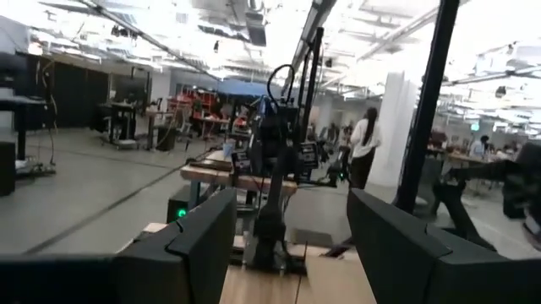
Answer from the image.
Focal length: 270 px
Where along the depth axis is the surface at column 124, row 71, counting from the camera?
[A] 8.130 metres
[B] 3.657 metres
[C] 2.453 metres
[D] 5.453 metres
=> [D]
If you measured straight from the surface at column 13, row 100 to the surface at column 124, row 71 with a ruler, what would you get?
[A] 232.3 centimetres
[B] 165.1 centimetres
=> [A]
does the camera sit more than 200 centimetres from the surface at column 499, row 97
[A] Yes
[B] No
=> [A]
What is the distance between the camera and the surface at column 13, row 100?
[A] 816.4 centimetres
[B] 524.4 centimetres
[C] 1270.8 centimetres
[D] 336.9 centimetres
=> [D]
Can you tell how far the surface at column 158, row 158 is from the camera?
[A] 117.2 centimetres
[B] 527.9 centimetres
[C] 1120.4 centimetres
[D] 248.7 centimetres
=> [B]
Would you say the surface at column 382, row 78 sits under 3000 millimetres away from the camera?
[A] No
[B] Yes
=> [A]
